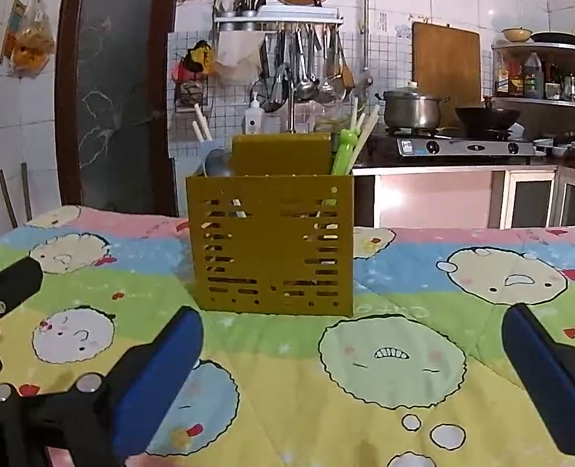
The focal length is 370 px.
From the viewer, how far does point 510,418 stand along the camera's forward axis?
17.8 cm

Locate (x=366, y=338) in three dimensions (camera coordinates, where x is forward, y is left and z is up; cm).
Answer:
(28.7, -6.2, -8.7)

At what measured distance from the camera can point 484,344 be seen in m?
0.26

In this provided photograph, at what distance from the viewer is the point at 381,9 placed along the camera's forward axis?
1529mm

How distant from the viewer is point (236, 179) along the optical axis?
1.026 feet

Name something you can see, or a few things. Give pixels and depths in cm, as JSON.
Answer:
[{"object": "pot", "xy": [412, 110], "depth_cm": 132.8}, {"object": "corner shelf", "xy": [557, 72], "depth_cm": 147.3}]

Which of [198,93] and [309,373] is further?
[198,93]

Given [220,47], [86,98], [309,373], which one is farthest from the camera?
[86,98]

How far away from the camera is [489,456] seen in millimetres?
156

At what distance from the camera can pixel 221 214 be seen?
1.067ft

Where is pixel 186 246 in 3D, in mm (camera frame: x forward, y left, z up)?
(492, 140, -20)

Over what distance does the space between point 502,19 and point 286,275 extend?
219.5 cm

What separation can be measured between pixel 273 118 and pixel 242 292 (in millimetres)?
1377

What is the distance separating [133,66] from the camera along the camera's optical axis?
4.938ft

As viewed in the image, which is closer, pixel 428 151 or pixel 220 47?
pixel 428 151

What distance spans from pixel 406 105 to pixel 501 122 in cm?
46.5

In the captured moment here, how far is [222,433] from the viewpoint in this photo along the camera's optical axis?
200mm

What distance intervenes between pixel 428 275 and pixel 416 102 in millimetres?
1144
